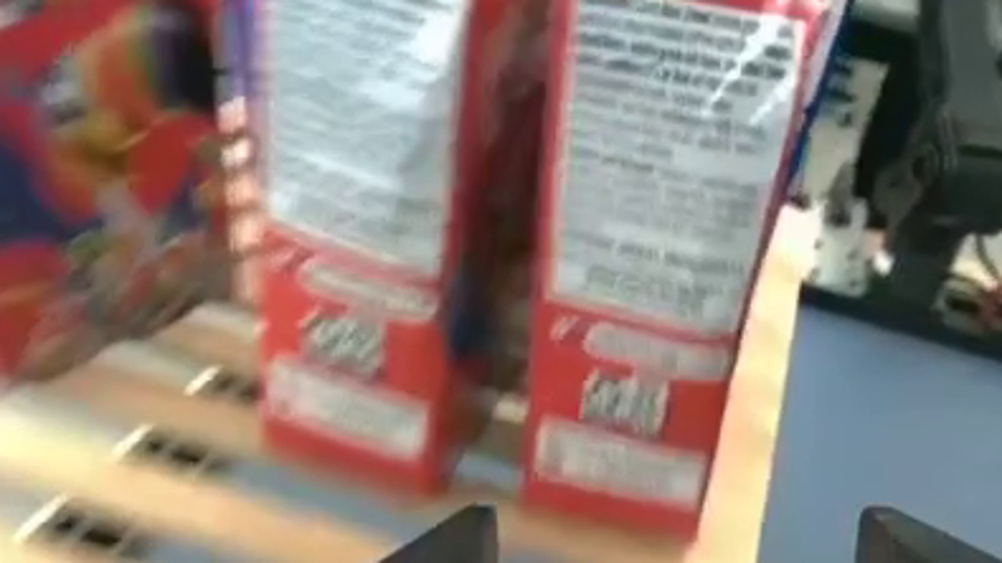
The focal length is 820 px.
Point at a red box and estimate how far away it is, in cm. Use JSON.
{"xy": [686, 11], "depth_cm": 12.2}
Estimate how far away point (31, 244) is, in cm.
18.2
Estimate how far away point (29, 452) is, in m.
0.183
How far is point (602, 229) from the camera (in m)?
0.143
